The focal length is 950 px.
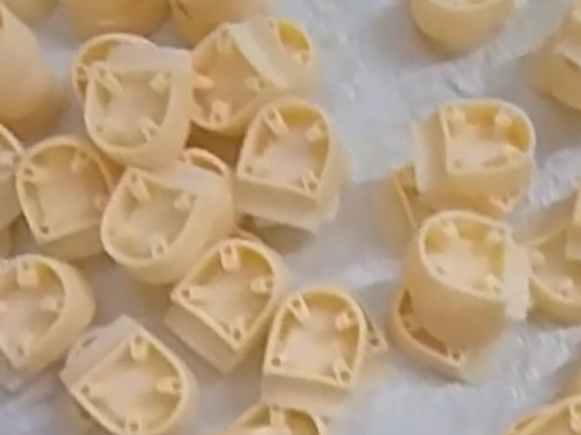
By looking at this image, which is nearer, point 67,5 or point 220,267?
point 220,267

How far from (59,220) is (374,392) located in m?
0.18

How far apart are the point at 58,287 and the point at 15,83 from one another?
0.11 meters

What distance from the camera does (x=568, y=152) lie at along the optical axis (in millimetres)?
542

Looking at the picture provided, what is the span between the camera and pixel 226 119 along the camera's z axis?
1.704 ft

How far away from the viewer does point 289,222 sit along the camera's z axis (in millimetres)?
500

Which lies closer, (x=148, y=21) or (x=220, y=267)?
(x=220, y=267)

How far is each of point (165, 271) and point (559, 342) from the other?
0.682ft

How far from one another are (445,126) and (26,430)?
26.3 cm

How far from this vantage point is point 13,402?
51.2 centimetres

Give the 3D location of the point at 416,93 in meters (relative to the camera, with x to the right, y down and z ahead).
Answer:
(0.077, -0.075, 0.578)

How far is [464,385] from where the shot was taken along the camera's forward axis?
0.49m

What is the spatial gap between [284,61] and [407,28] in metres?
0.10

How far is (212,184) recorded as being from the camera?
0.50 m

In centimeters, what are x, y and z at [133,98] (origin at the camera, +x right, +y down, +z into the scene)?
(-7.8, -6.0, 51.2)

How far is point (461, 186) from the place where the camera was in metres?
0.47

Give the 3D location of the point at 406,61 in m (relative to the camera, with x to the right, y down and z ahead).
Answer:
(0.071, -0.094, 0.579)

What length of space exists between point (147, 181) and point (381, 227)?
4.95 inches

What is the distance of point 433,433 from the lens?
48.0cm

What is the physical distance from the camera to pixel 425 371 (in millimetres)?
485
